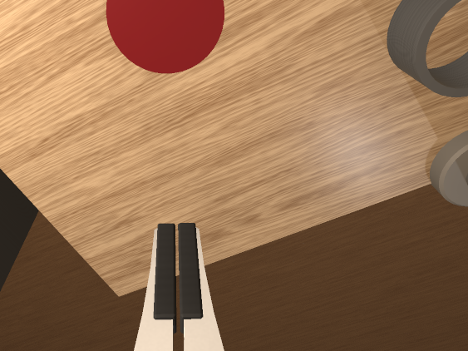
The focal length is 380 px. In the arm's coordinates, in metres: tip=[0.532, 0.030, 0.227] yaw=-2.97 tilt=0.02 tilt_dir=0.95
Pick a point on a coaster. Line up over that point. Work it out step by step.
Coaster: at (165, 12)
Spot straight below the gripper: (177, 30)
Error right in the picture ≈ -0.011 m
Error up in the picture ≈ 0.015 m
Picture right, in the arm's axes = (cos(yaw), sin(yaw)) = (cos(-2.97), sin(-2.97)) = (-0.985, -0.171)
Picture up, in the arm's axes = (-sin(yaw), cos(yaw)) = (0.171, -0.985)
Move = error right × picture right + error up × picture up = -0.011 × (-0.985, -0.171) + 0.015 × (0.171, -0.985) = (0.013, -0.013) m
New position = tip + move = (0.532, 0.030) + (0.013, -0.013) = (0.545, 0.017) m
Length of the move = √(0.013² + (-0.013)²) = 0.018 m
Lined up to begin with (within 0.02 m)? 0.018 < 0.02, so yes
